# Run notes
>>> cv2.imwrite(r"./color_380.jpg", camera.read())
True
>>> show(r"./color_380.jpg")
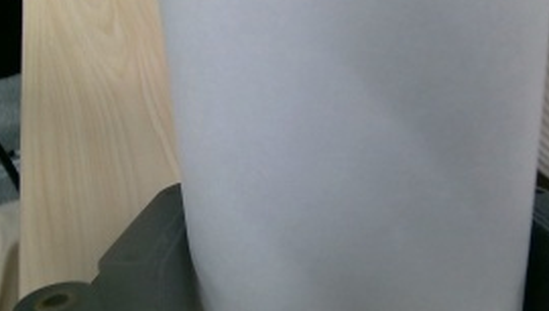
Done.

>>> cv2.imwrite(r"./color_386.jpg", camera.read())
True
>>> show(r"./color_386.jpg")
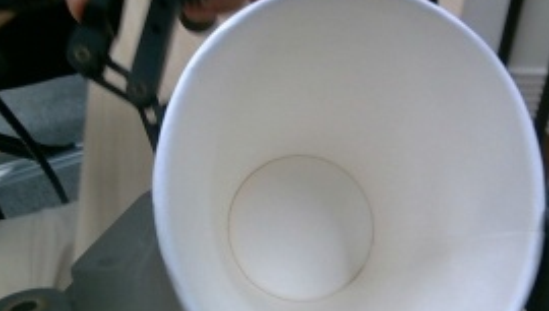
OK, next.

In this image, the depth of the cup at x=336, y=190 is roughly 13.9 cm.
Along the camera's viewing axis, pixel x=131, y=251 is 7.2 cm out.
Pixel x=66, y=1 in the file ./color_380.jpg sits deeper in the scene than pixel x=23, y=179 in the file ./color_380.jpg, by 16.5 cm.
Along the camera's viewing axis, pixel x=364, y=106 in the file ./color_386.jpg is 10.7 cm out.
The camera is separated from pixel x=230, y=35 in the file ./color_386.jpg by 7.7 cm.
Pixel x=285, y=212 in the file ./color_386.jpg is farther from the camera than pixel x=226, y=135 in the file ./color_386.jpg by 4.2 cm.
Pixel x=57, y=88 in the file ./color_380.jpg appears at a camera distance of 32.8 cm.
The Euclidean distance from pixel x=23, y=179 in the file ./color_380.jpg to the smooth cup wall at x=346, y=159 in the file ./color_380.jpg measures 26.3 cm.
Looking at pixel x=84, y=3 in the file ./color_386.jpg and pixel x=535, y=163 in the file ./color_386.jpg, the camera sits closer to pixel x=535, y=163 in the file ./color_386.jpg.
